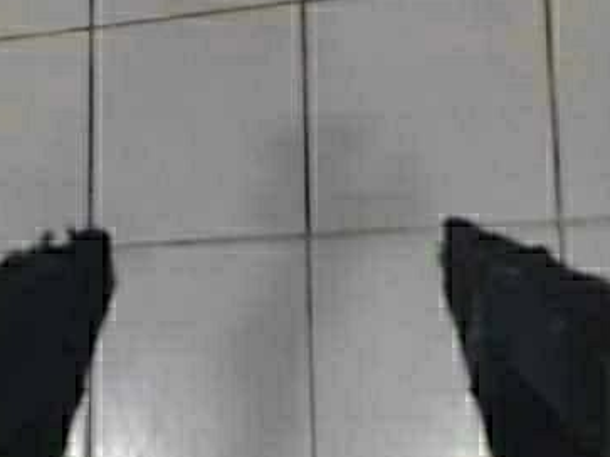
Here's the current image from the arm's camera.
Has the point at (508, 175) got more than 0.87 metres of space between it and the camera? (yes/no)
yes

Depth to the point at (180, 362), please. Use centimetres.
around 124.6 centimetres

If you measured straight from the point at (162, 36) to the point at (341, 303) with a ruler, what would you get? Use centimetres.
around 39.7 centimetres

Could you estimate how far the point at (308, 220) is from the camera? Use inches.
around 48.0 inches

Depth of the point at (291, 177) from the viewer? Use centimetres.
around 123.2 centimetres

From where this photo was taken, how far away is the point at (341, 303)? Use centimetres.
around 119.5 centimetres

